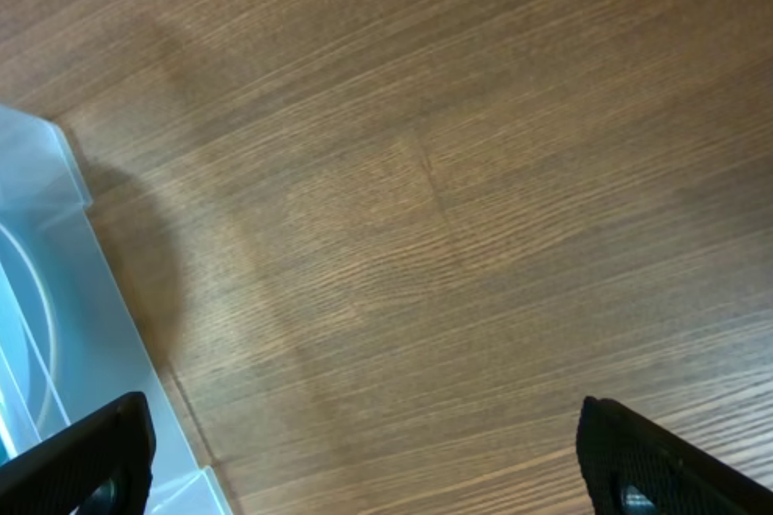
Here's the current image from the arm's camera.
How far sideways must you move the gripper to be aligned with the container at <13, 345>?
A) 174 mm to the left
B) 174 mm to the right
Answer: A
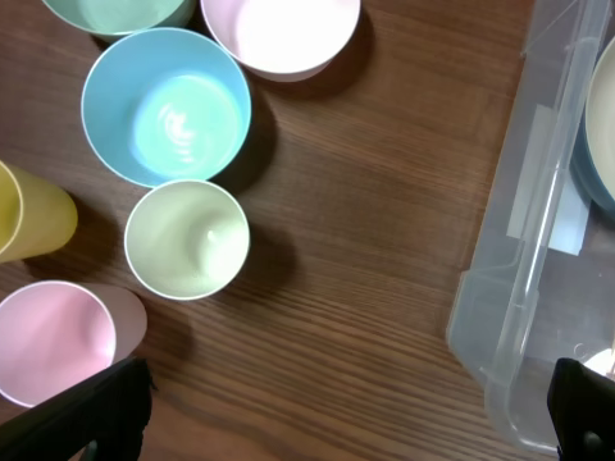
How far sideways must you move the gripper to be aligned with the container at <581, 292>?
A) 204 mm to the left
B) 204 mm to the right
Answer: B
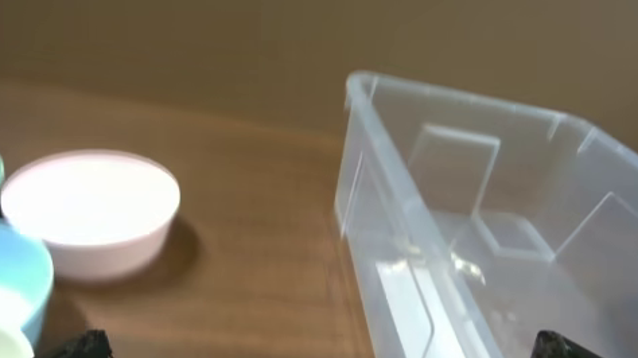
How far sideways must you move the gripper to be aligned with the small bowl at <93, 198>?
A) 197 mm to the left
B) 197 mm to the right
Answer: A
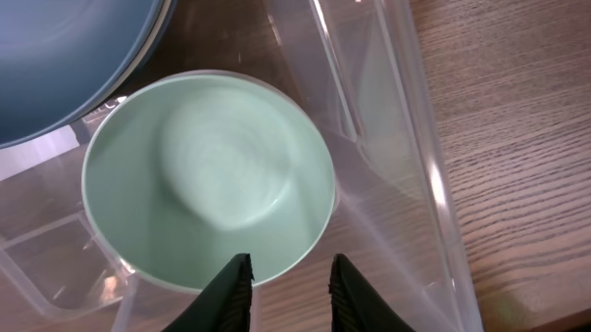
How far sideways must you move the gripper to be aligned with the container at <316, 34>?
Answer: 15 mm to the right.
